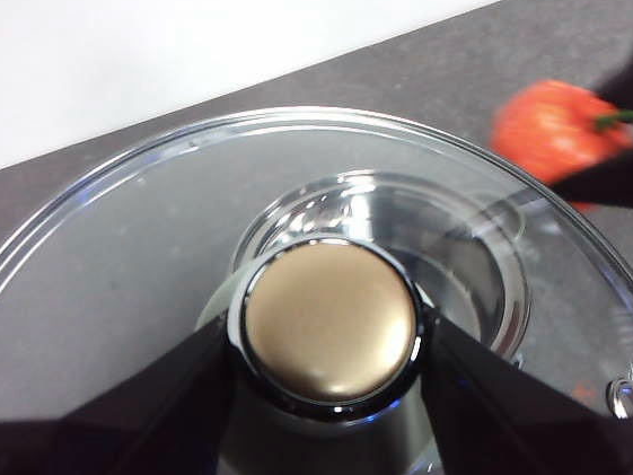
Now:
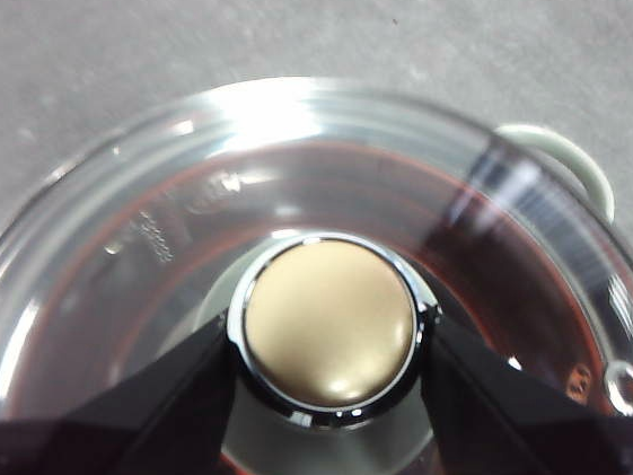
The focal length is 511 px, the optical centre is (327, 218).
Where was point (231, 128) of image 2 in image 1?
[350, 183]
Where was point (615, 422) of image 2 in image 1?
on the gripper
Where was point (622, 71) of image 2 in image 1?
hidden
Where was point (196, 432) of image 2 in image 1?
on the gripper
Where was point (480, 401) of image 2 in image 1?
on the gripper
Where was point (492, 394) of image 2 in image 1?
on the gripper
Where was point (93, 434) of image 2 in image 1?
on the gripper
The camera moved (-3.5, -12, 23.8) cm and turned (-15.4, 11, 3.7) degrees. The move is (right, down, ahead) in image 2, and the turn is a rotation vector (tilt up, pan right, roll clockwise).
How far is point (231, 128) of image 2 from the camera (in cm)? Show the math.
Match in image 1: (350, 183)
Lens distortion: small
With the camera's turn undone = (350, 183) rotated by (15.4, -11, -3.7) degrees = (242, 39)
Shift in y = 39 - 128 = -89 px
Pixels from centre = 39 - 218 = -179 px
Depth = (focal length × move down - pixels from centre × move ahead) / shift = (511 × (-12) - (-179) × 23.8) / (-89) = (-6132 - (-4260.2)) / (-89) = -1871.8 / (-89) = 21.0 cm
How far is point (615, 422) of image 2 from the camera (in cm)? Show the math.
Match in image 1: it moves with the camera, so can't triangulate
Estimated depth ≈ 5.7 cm
